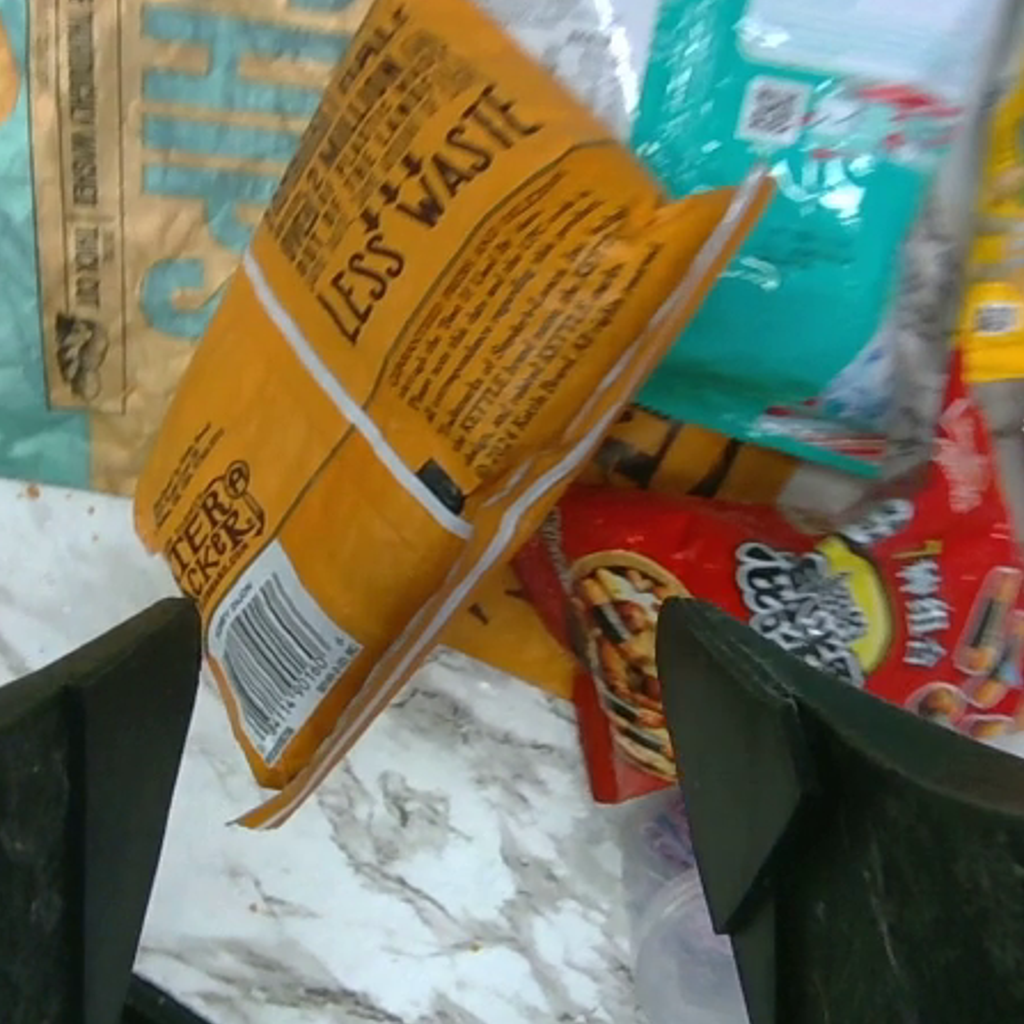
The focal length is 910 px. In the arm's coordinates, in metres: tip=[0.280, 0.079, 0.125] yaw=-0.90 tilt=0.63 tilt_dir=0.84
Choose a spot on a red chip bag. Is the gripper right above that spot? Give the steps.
Red chip bag: pixel (906, 601)
Going straight down, the gripper lands at: (450, 554)
Error right in the image ≈ 0.101 m
Error up in the image ≈ -0.019 m
Image right, in the arm's axes = (cos(yaw), sin(yaw)) = (cos(-0.90), sin(-0.90)) = (0.622, -0.783)
Image up, in the arm's axes = (-sin(yaw), cos(yaw)) = (0.783, 0.622)
Move = error right · image right + error up · image up = 0.101 · (0.622, -0.783) + (-0.019) · (0.783, 0.622) = (0.048, -0.091) m
Goal = tip + move = (0.280, 0.079) + (0.048, -0.091) = (0.328, -0.012) m
Length of the move = √(0.048² + (-0.091)²) = 0.103 m
Lined up (within 0.02 m)? 0.103 ≥ 0.02, so no
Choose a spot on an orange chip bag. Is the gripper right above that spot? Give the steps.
Orange chip bag: pixel (468, 278)
Going straight down, the gripper lands at: (450, 554)
Error right in the image ≈ 0.002 m
Error up in the image ≈ 0.053 m
Image right, in the arm's axes = (cos(yaw), sin(yaw)) = (cos(-0.90), sin(-0.90)) = (0.622, -0.783)
Image up, in the arm's axes = (-sin(yaw), cos(yaw)) = (0.783, 0.622)
Move = error right · image right + error up · image up = 0.002 · (0.622, -0.783) + 0.053 · (0.783, 0.622) = (0.043, 0.031) m
Goal = tip + move = (0.280, 0.079) + (0.043, 0.031) = (0.323, 0.110) m
Length of the move = √(0.043² + 0.031²) = 0.053 m
Lined up (within 0.02 m)? 0.053 ≥ 0.02, so no
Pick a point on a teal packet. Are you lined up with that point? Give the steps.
Teal packet: pixel (828, 67)
Going straight down, the gripper lands at: (450, 554)
Error right in the image ≈ 0.076 m
Error up in the image ≈ 0.096 m
Image right, in the arm's axes = (cos(yaw), sin(yaw)) = (cos(-0.90), sin(-0.90)) = (0.622, -0.783)
Image up, in the arm's axes = (-sin(yaw), cos(yaw)) = (0.783, 0.622)
Move = error right · image right + error up · image up = 0.076 · (0.622, -0.783) + 0.096 · (0.783, 0.622) = (0.122, 0.000) m
Goal = tip + move = (0.280, 0.079) + (0.122, 0.000) = (0.402, 0.079) m
Length of the move = √(0.122² + 0.000²) = 0.122 m
Lined up (within 0.02 m)? 0.122 ≥ 0.02, so no
